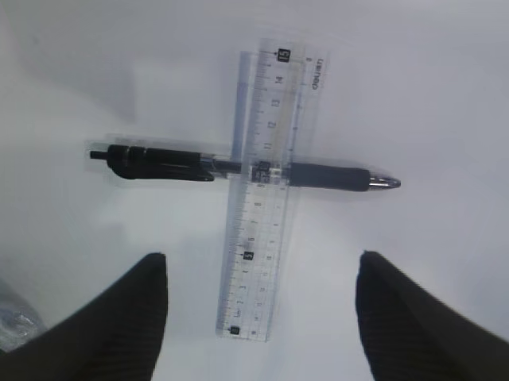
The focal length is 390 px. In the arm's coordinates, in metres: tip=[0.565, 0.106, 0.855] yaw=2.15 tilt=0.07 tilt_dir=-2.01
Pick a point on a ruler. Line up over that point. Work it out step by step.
Ruler: at (266, 199)
Going straight down, the gripper lands at: (266, 196)
Offset right in the image ~ 0.001 m
Offset up in the image ~ -0.002 m
Image right, in the arm's axes = (cos(yaw), sin(yaw)) = (cos(2.15), sin(2.15)) = (-0.547, 0.837)
Image up, in the arm's axes = (-sin(yaw), cos(yaw)) = (-0.837, -0.547)
Move = offset right * image right + offset up * image up = 0.001 * (-0.547, 0.837) + (-0.002) * (-0.837, -0.547) = (0.001, 0.002) m
Target = tip + move = (0.565, 0.106) + (0.001, 0.002) = (0.566, 0.108) m
Distance to move = sqrt(0.001**2 + 0.002**2) = 0.002 m
Lined up before moving (within 0.02 m)? 0.002 < 0.02, so yes
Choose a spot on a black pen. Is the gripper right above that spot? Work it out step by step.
Black pen: at (239, 168)
Going straight down, the gripper lands at: (266, 196)
Offset right in the image ~ -0.012 m
Offset up in the image ~ 0.014 m
Image right, in the arm's axes = (cos(yaw), sin(yaw)) = (cos(2.15), sin(2.15)) = (-0.547, 0.837)
Image up, in the arm's axes = (-sin(yaw), cos(yaw)) = (-0.837, -0.547)
Move = offset right * image right + offset up * image up = -0.012 * (-0.547, 0.837) + 0.014 * (-0.837, -0.547) = (-0.005, -0.018) m
Target = tip + move = (0.565, 0.106) + (-0.005, -0.018) = (0.560, 0.088) m
Distance to move = sqrt((-0.005)**2 + (-0.018)**2) = 0.019 m
Lined up (within 0.02 m)? 0.019 < 0.02, so yes
